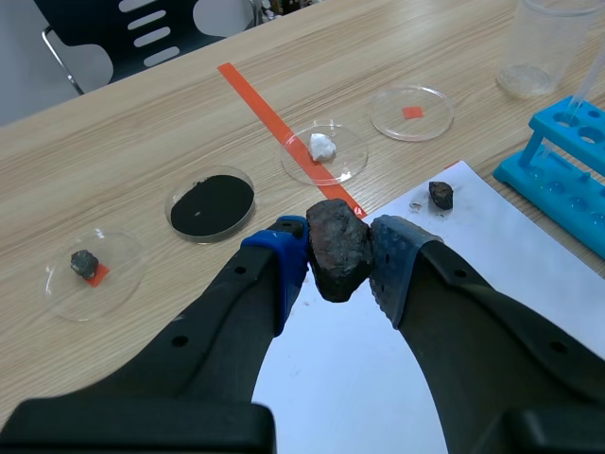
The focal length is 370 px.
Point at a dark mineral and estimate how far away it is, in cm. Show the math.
Position in the image: (85, 264)
Edge pixels: (74, 253), (94, 273)
Apparent size = √((94 - 74)² + (273 - 253)²) = 28 px
True size ≈ 2.4 cm
Depth = focal length × true size / apparent size = 370 × 2.4 / 28 = 31.7 cm
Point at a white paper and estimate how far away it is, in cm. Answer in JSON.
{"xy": [341, 383], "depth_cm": 26.5}
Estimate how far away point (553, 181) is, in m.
0.326
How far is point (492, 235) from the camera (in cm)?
32.2
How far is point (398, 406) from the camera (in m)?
0.253
